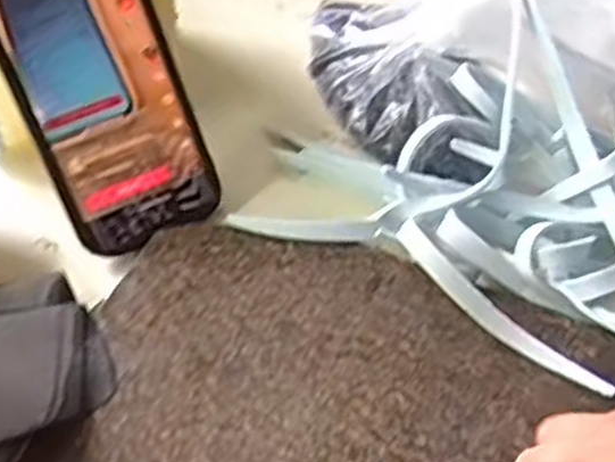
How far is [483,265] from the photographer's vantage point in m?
0.44

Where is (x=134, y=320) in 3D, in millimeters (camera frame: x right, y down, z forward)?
(-85, 45, 441)

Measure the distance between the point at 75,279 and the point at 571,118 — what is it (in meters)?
0.29

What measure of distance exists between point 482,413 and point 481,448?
0.02 metres

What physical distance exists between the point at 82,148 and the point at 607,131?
30.1 centimetres

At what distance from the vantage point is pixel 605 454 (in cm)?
31.2

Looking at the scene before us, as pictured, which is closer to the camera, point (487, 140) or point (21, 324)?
point (21, 324)

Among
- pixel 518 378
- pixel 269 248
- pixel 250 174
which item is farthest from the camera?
pixel 250 174

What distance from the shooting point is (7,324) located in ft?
1.39

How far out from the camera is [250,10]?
0.62 m

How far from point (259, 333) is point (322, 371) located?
0.04 meters

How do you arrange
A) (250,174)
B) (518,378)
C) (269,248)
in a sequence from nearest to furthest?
(518,378)
(269,248)
(250,174)

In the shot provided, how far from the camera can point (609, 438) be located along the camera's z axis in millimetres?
318

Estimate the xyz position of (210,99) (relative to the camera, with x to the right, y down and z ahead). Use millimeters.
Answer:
(-59, -85, 550)

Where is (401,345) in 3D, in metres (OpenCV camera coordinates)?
(0.050, 0.058, 0.424)

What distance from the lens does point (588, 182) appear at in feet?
1.48

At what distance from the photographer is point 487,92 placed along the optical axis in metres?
0.49

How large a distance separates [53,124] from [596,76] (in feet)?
1.02

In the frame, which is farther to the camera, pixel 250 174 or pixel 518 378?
pixel 250 174

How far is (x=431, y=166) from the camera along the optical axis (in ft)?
1.61

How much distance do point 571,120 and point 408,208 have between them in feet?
0.35

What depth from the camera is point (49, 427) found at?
0.40 metres
